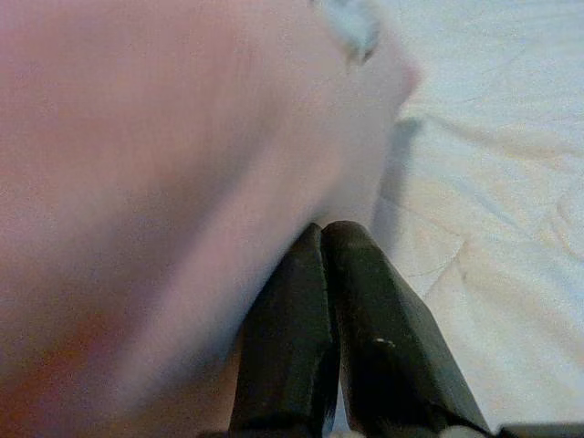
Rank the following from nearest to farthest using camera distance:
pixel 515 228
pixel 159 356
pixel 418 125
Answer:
pixel 159 356
pixel 515 228
pixel 418 125

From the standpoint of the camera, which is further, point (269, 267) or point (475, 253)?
point (475, 253)

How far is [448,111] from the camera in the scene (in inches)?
9.47

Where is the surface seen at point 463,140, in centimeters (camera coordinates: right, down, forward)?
(10.3, -4.5, 22.1)

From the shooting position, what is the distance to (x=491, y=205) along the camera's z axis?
18.8cm

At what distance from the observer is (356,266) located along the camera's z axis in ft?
0.224

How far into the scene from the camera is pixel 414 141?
23.5 cm

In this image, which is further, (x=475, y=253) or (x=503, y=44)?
(x=503, y=44)

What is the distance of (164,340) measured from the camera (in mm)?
62

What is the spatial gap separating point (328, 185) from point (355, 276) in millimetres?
29

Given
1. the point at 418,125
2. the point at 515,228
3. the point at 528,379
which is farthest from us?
the point at 418,125

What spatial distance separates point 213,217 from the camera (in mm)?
70

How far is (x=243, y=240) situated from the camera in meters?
0.069

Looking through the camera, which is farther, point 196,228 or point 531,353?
point 531,353

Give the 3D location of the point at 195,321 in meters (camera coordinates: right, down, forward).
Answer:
(-0.016, 0.018, 0.063)

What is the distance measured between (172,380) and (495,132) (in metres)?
0.220

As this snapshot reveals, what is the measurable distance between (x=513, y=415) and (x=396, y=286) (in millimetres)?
108

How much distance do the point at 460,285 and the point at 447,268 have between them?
10 mm

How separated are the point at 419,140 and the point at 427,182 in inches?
1.44

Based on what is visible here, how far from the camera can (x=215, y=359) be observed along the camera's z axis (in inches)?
2.54

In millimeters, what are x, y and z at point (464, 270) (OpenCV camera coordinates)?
(81, 25, 173)

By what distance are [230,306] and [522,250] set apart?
15.5 centimetres

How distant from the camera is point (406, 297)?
0.212 ft
